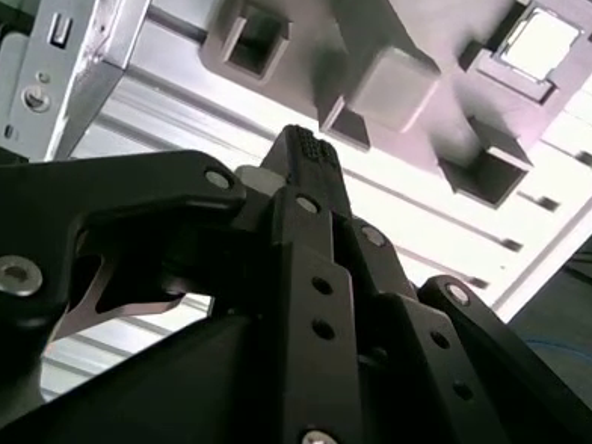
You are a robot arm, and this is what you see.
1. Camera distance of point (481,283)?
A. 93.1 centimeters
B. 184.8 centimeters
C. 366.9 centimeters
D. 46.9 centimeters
D.
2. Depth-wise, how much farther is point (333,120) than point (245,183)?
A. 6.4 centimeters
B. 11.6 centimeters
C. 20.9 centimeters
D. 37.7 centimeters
C.
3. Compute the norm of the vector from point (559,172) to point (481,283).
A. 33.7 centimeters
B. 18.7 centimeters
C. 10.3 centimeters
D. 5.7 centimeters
C.
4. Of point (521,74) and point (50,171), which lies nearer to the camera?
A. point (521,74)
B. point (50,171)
B.
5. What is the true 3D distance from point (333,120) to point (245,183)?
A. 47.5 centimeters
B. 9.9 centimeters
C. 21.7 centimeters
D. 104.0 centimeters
C.
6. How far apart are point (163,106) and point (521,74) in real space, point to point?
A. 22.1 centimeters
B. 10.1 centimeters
A.
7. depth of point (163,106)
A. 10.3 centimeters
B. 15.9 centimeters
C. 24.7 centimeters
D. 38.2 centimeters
D.
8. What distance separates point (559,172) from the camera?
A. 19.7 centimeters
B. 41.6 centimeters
B.
